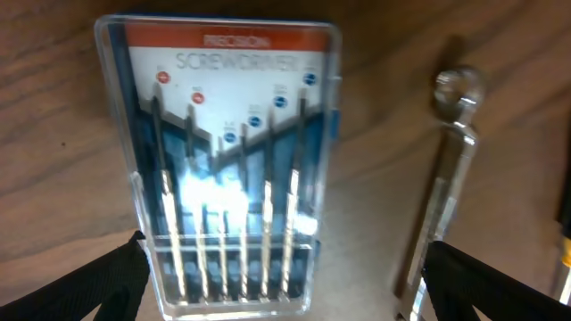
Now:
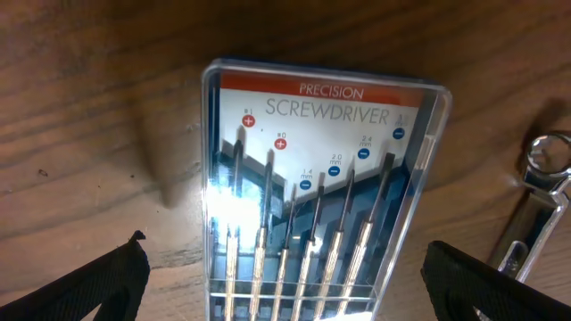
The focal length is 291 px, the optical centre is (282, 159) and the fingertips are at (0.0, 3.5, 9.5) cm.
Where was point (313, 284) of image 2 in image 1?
[255, 235]
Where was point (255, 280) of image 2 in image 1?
[198, 234]
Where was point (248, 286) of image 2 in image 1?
[192, 242]
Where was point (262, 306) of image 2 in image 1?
[210, 261]
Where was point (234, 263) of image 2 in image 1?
[174, 220]
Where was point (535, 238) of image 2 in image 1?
[454, 173]
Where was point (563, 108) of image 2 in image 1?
[464, 44]
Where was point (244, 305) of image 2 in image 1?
[191, 261]
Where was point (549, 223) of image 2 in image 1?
[464, 156]
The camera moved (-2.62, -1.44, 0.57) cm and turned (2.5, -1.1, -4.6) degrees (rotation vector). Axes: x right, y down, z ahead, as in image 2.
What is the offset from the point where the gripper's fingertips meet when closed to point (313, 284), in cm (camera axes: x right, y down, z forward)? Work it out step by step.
Same point in image 1: (255, 235)
Lens distortion: small
Without the rotation = (255, 235) rotated by (-2.5, 1.1, 4.6) degrees = (254, 246)
Disparity in x = 254 − 313 = -59 px
Pixels from centre = 254 − 282 = -28 px
Depth = (focal length × move right − pixels from centre × move ahead) / disparity = (291 × (-2.62) − (-28) × 0.57) / (-59) = (-762.42 − (-15.96)) / (-59) = -746.46 / (-59) = 12.7 cm
Right of the camera = (x − centre x) × depth / focal length = (313 − 282) × 12.7 / 291 = 1.4 cm
Down from the camera = (y − centre y) × depth / focal length = (284 − 159) × 12.7 / 291 = 5.5 cm
From the fingertips = (right, down, depth) − fingertips = (1.4, 5.5, 12.7) − (0.0, 3.5, 9.5) = (1.4, 2.0, 3.2) cm
Between the fingers? no
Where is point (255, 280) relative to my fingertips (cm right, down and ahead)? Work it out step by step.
Same point in image 1: (198, 234)
Lens distortion: small
Without the rotation = (198, 234) rotated by (-2.5, 1.1, 4.6) degrees = (197, 240)
Disparity in x = 197 − 255 = -58 px
Pixels from centre = 197 − 282 = -85 px
Depth = (focal length × move right − pixels from centre × move ahead) / disparity = (291 × (-2.62) − (-85) × 0.57) / (-58) = (-762.42 − (-48.45)) / (-58) = -713.97 / (-58) = 12.3 cm
Right of the camera = (x − centre x) × depth / focal length = (255 − 282) × 12.3 / 291 = -1.1 cm
Down from the camera = (y − centre y) × depth / focal length = (280 − 159) × 12.3 / 291 = 5.1 cm
From the fingertips = (right, down, depth) − fingertips = (-1.1, 5.1, 12.3) − (0.0, 3.5, 9.5) = (-1.1, 1.6, 2.8) cm
Between the fingers? no
